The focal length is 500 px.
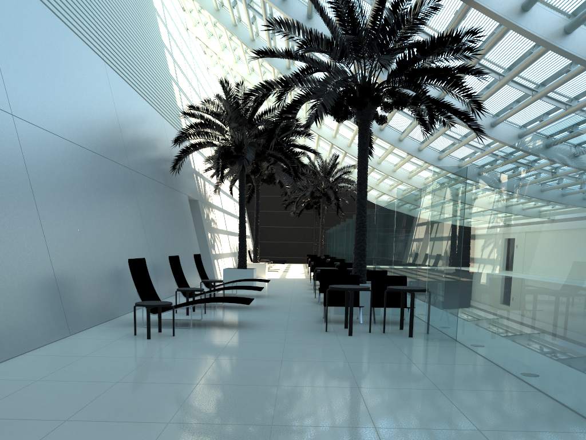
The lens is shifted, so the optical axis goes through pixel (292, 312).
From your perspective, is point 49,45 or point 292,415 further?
point 49,45

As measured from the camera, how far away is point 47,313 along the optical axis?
706 cm

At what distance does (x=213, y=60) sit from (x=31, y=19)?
2741 centimetres

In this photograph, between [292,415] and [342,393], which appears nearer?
[292,415]

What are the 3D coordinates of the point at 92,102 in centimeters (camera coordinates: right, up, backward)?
(-422, 443, -1050)

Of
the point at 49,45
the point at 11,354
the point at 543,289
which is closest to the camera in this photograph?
the point at 543,289

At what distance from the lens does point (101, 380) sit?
5155 millimetres

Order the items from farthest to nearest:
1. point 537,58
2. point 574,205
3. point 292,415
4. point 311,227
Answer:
point 311,227 → point 537,58 → point 574,205 → point 292,415

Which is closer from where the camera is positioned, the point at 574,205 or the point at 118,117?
the point at 574,205

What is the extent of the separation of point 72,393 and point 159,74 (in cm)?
1614

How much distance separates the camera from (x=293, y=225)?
134 ft

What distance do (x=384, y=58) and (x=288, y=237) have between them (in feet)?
107

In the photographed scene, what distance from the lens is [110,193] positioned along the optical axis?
1047 centimetres

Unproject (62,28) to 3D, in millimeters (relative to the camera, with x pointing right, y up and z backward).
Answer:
(-4468, 5501, -9655)

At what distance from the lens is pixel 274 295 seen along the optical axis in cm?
1446

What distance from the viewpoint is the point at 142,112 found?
14399mm

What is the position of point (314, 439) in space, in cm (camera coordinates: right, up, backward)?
(16, -93, -370)

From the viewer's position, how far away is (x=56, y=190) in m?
8.09

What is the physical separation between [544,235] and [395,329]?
154 inches

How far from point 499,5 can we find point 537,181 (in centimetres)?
667

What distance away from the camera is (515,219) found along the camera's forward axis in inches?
226

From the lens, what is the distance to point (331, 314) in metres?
10.5

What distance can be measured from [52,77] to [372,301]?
708 centimetres
